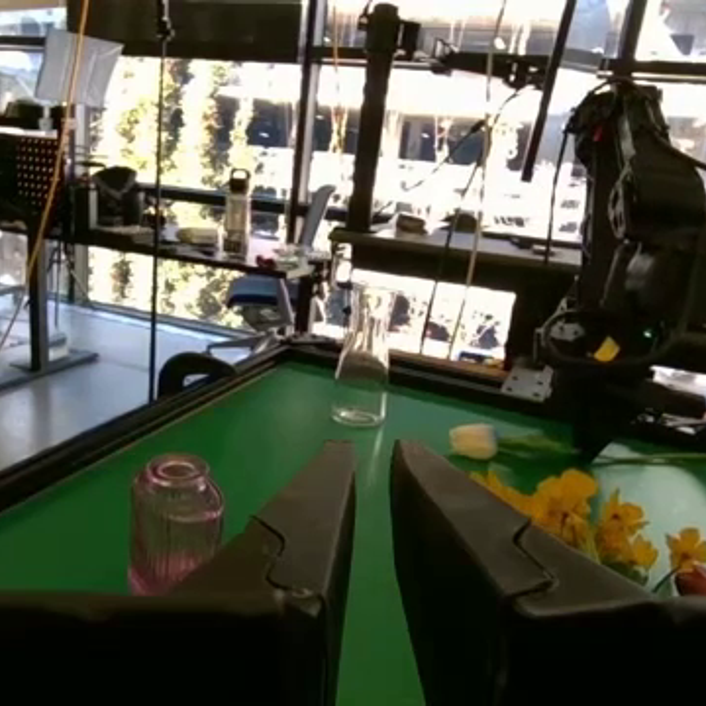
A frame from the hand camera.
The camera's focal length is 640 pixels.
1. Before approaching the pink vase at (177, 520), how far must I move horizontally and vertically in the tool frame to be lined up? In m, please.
0.082 m to the left, then 0.138 m down
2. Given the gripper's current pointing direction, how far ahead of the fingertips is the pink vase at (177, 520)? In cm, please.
18.7 cm
